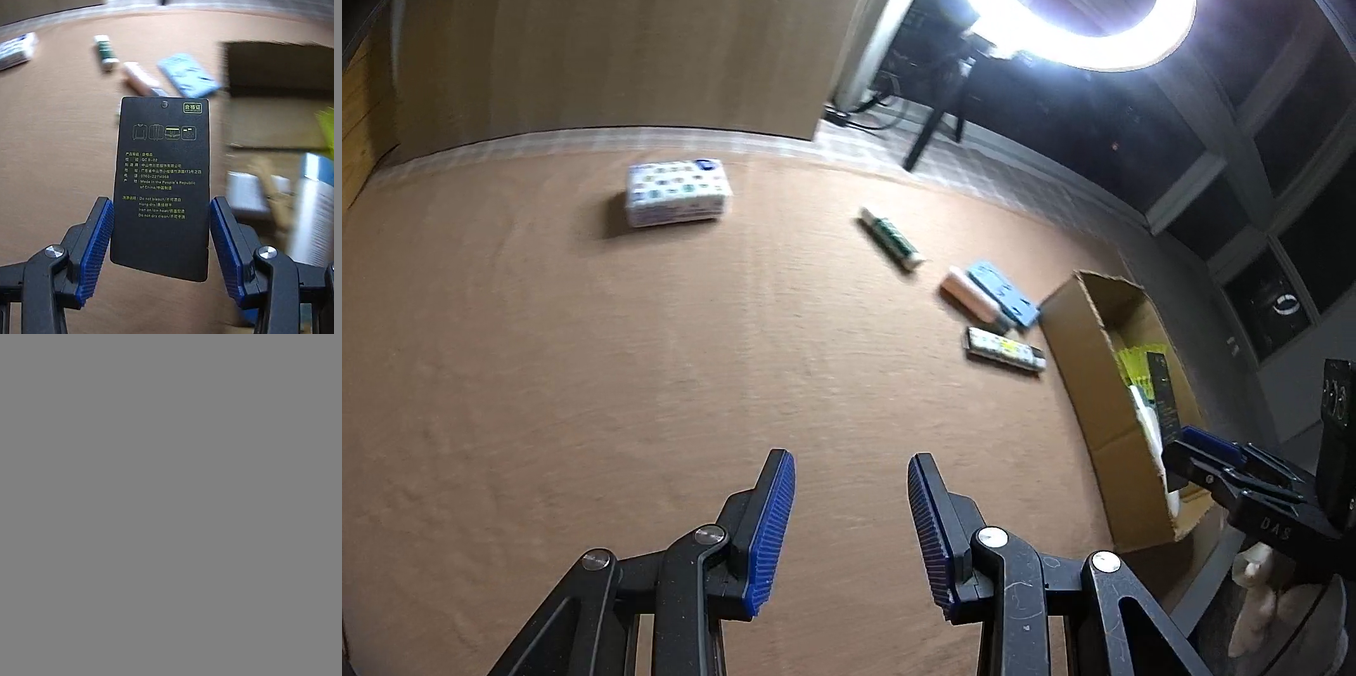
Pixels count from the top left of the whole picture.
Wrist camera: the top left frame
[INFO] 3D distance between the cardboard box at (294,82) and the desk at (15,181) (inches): 13
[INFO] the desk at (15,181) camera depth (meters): 0.25
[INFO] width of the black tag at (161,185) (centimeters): 5
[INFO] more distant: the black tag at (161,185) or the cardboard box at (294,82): cardboard box
